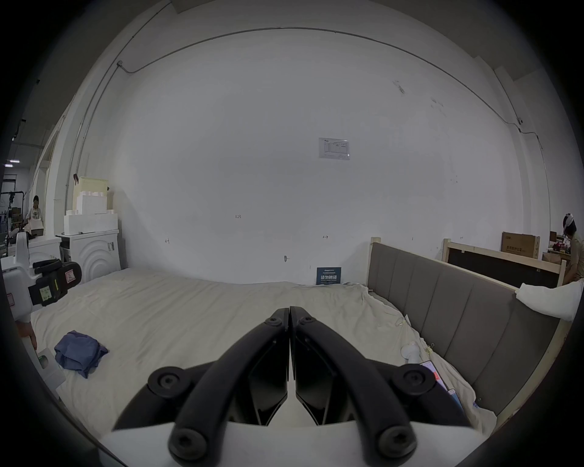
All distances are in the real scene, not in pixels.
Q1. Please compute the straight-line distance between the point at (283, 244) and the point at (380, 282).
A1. 66.2 centimetres

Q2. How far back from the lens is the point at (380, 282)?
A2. 88.3 centimetres

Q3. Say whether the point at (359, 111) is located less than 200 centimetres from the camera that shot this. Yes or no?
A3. yes

